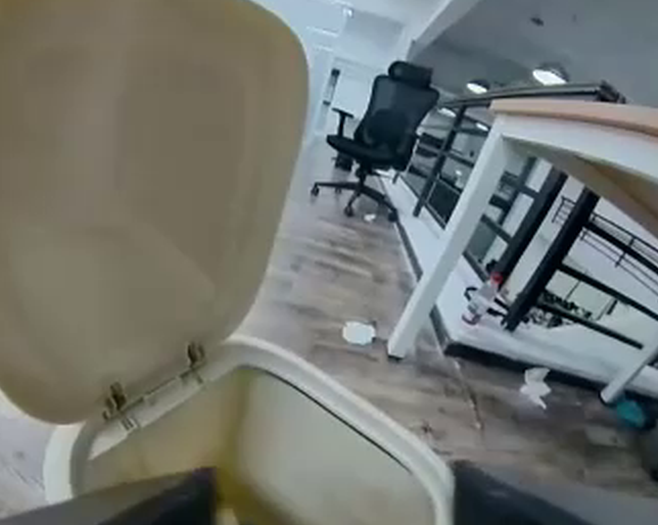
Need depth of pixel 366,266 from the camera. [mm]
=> It's about 1487mm away.
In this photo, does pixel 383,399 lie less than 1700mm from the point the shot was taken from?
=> yes
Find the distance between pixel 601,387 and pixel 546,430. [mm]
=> Around 602mm.
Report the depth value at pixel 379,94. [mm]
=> Depth: 2309mm.
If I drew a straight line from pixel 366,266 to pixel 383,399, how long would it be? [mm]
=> About 796mm, straight-line.
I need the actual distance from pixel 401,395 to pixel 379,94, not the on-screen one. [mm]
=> My estimate is 2268mm.
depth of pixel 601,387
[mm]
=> 1070mm or so.
